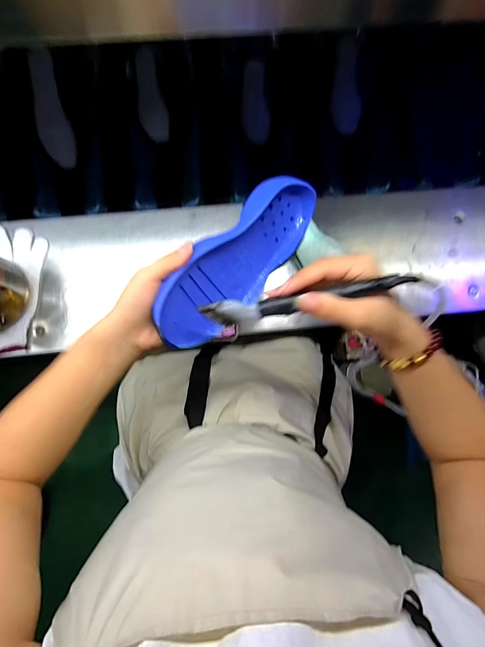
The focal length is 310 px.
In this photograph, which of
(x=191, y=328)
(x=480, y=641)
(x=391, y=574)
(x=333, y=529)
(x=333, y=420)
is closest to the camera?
(x=480, y=641)

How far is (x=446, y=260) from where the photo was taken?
0.58 metres

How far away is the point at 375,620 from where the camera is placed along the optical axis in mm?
159

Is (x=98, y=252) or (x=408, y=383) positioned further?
(x=98, y=252)

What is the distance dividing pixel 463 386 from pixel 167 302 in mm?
281

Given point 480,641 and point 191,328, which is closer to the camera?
point 480,641

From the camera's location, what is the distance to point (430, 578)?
0.645ft

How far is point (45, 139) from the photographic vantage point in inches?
23.22

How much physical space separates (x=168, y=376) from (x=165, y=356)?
7.6cm

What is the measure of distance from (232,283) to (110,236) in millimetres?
334

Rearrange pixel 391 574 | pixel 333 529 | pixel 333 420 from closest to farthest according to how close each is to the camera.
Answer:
pixel 391 574, pixel 333 529, pixel 333 420

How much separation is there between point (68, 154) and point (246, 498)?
0.69 meters

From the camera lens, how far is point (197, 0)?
1.751ft

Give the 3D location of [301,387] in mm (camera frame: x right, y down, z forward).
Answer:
(97, 106, 520)

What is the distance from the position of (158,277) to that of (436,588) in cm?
28.9

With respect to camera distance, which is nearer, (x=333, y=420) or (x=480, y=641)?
(x=480, y=641)

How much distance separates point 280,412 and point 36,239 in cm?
51.0

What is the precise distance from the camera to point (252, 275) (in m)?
0.35

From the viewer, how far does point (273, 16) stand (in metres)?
0.57

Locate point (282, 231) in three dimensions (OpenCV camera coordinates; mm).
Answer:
(47, -109, 363)

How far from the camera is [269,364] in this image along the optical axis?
1.770 feet

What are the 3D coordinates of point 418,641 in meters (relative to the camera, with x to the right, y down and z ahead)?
(0.088, 0.159, 0.161)

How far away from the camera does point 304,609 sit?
16.0cm
